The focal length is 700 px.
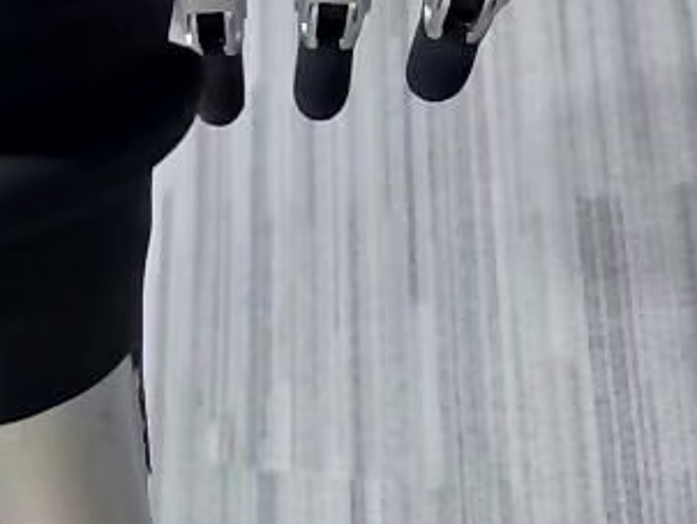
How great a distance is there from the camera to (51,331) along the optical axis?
0.186ft

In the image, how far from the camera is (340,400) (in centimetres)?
69.6

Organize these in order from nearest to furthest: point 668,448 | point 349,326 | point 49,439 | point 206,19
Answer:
point 49,439
point 206,19
point 668,448
point 349,326

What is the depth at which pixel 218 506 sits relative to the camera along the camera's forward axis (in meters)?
0.753

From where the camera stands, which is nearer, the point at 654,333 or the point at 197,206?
the point at 654,333

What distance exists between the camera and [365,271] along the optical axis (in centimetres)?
70.1

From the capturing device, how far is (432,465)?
632mm

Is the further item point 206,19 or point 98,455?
point 206,19

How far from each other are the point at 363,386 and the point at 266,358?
124 mm

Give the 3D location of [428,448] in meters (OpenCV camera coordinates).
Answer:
(0.067, 0.164, 0.637)

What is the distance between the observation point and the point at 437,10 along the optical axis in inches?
6.14

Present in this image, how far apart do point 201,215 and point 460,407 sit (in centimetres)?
38.8

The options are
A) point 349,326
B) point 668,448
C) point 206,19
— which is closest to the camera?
point 206,19

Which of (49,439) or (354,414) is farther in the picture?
(354,414)

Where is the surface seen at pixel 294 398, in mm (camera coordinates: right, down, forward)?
(-57, 141, 725)

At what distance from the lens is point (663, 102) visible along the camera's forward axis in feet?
1.886

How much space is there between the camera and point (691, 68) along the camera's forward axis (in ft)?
1.863

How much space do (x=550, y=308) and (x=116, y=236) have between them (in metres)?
0.570

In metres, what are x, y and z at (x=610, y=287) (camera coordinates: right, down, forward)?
(0.195, 0.019, 0.578)

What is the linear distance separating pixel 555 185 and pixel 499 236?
0.197ft

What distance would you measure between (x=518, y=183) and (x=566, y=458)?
0.735ft

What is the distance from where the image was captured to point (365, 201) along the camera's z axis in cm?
71.4

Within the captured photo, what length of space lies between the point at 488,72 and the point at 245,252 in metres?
0.318
